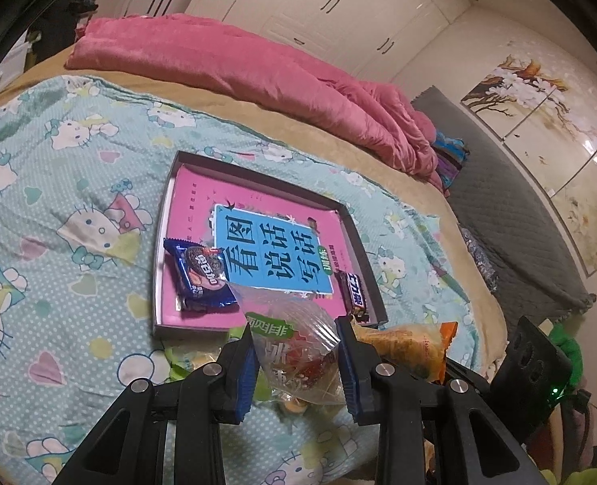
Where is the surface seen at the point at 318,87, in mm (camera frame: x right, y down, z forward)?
(60, -488, 670)

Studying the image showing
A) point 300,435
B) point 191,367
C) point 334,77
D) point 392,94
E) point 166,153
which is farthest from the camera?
point 334,77

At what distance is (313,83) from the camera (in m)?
0.658

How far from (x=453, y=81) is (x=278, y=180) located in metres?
2.559

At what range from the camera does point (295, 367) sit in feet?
0.297

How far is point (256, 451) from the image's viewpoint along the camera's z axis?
169mm

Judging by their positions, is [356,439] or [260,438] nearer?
[260,438]

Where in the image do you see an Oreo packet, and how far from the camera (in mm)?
(200, 277), 213 mm

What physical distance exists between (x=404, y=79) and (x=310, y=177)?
2811 millimetres

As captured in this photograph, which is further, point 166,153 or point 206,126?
point 206,126

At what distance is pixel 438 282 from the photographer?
0.582m

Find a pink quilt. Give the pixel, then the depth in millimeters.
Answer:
(307,84), 640 millimeters

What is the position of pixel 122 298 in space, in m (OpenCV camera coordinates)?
(-0.161, 0.048, 0.181)

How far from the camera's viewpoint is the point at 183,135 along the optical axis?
13.63 inches

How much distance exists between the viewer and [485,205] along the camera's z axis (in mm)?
1283

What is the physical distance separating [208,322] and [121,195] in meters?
0.176

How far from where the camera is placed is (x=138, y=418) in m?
0.046

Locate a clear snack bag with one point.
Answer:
[303,345]

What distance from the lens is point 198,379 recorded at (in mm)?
68

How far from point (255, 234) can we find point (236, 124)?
271 mm
